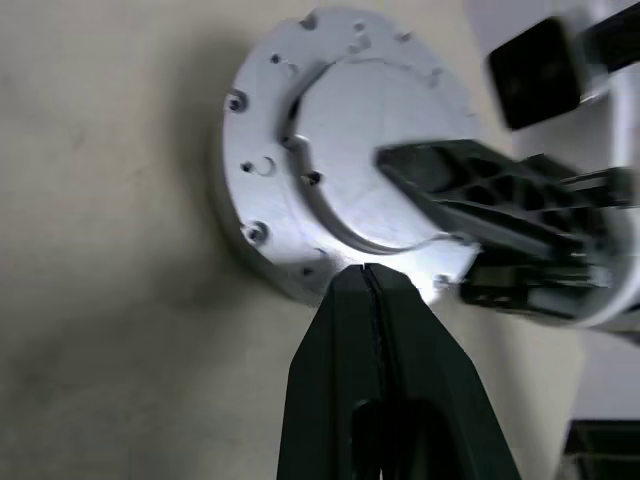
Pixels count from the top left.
Q: Check whether the distance from the camera to pixel (143, 90) is below 61 mm. Write 1 for yes and 0 for no.
A: 0
Q: Could you estimate how far pixel (0, 326) is from the camera? Give it in millimeters. Number only.
A: 86
Q: From pixel (135, 331), how far is pixel (512, 169)? Give it in millimeters. Number only.
A: 117
